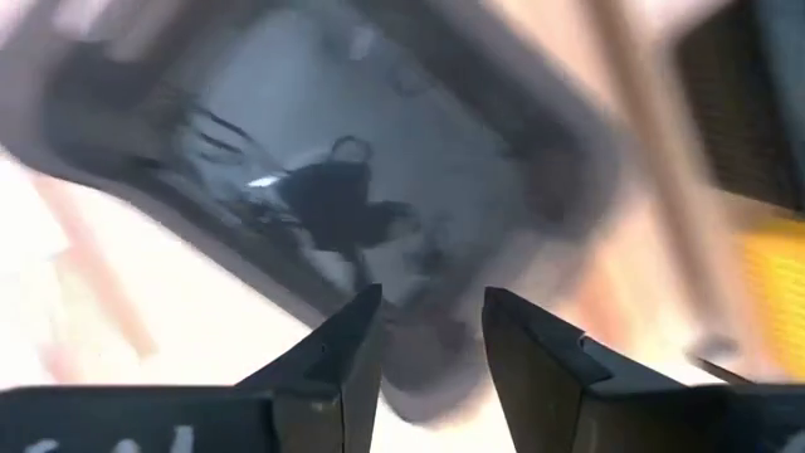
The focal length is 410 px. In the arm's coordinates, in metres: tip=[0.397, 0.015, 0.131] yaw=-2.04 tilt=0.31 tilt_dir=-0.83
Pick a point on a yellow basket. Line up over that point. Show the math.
Yellow basket: at (775, 243)
Spot straight below the gripper: (392, 241)
Gap right in the picture ≈ 0.208 m
Gap up in the picture ≈ 0.002 m
Picture right, in the arm's axes = (cos(yaw), sin(yaw)) = (cos(-2.04), sin(-2.04)) = (-0.452, -0.892)
Picture up, in the arm's axes = (-sin(yaw), cos(yaw)) = (0.892, -0.452)
Move = gap right · picture right + gap up · picture up = 0.208 · (-0.452, -0.892) + 0.002 · (0.892, -0.452) = (-0.092, -0.186) m
Target = tip + move = (0.397, 0.015) + (-0.092, -0.186) = (0.305, -0.171) m
Length of the move = √((-0.092)² + (-0.186)²) = 0.208 m
Lined up already (within 0.02 m)? 0.208 ≥ 0.02, so no
